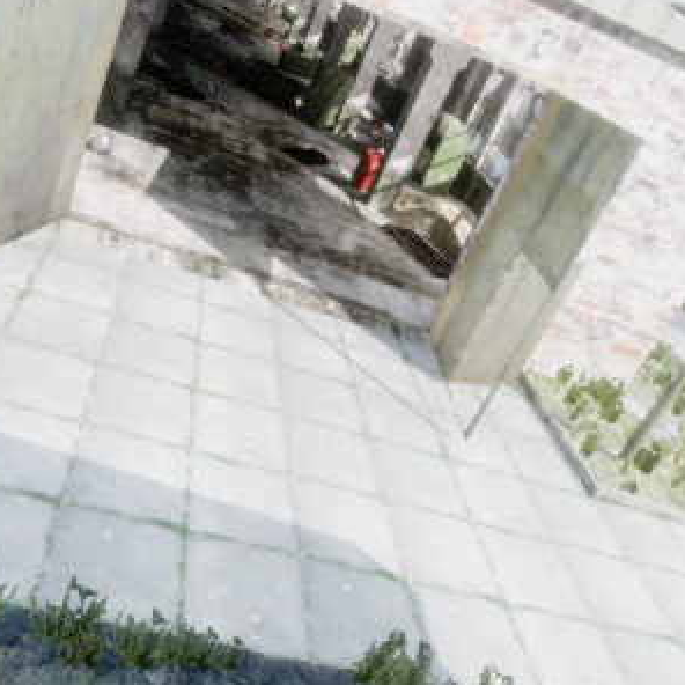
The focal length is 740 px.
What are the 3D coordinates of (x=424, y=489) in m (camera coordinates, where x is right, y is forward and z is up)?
(0.84, 7.97, -1.50)

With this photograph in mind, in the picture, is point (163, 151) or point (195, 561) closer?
point (195, 561)

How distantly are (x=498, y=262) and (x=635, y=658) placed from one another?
468cm

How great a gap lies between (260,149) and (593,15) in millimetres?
8838

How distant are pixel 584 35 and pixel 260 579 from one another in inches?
303

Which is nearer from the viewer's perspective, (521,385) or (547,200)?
(547,200)

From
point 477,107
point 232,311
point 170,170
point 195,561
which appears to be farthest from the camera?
point 477,107

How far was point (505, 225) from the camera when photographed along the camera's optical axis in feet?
32.2

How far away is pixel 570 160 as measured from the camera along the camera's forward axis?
8646mm

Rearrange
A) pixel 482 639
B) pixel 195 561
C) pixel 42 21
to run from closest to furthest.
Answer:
pixel 195 561 → pixel 482 639 → pixel 42 21

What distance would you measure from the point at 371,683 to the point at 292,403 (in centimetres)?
335

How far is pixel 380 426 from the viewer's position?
8.66 metres

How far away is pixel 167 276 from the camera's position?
9.62 metres

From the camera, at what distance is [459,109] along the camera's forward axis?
21214 mm

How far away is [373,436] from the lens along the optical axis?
8.43 m

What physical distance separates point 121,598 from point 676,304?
9.60m

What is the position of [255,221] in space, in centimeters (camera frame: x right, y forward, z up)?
(-150, 1243, 211)

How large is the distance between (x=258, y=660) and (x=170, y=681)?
2.21ft

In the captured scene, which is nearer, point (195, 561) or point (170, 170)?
point (195, 561)

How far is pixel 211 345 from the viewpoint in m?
8.61

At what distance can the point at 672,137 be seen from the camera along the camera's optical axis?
405 inches

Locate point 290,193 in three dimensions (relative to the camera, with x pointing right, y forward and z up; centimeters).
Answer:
(-107, 1457, 303)

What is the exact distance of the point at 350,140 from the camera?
21.4 metres
